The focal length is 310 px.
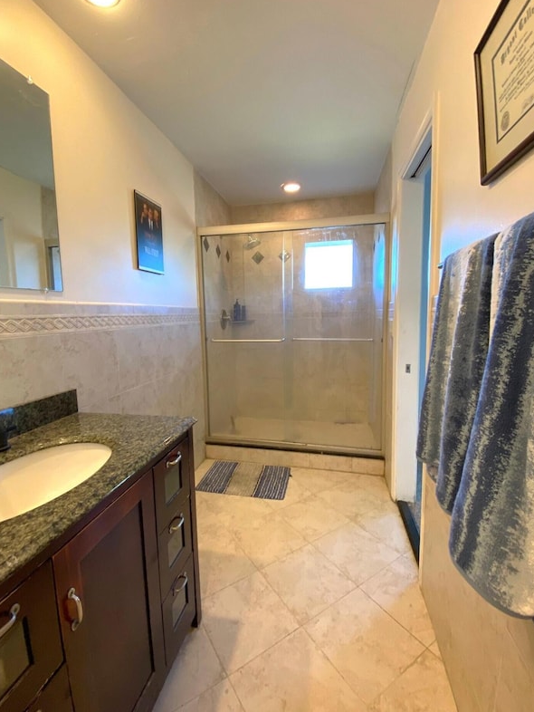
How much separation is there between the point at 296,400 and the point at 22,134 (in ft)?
8.83

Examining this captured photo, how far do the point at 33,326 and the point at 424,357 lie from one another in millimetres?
1716

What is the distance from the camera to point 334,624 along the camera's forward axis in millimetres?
1348

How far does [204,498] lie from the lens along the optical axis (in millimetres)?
2228

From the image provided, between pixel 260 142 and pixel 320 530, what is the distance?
2.55 metres

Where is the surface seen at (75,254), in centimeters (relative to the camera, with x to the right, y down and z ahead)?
(-84, -45, 135)

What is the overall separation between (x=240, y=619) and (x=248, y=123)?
2.63 meters

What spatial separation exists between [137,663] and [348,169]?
3.12 meters

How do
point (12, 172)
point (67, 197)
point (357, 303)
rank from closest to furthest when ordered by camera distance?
point (12, 172) < point (67, 197) < point (357, 303)

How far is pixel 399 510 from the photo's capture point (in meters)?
2.07

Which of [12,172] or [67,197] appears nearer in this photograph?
[12,172]

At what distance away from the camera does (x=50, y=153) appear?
3.97 ft

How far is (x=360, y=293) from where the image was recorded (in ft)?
9.47

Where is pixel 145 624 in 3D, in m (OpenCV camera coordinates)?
(-0.37, 0.81, 0.97)

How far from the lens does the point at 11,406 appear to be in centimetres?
108

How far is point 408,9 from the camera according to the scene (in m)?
1.17

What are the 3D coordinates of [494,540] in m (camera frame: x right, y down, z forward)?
(0.41, 0.33, 0.57)

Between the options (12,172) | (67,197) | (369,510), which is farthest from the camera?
(369,510)

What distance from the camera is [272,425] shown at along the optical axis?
3.03 meters

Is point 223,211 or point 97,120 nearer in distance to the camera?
point 97,120

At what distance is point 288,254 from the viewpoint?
284 cm

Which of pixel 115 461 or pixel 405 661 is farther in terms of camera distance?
pixel 405 661

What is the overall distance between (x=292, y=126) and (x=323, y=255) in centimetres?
114
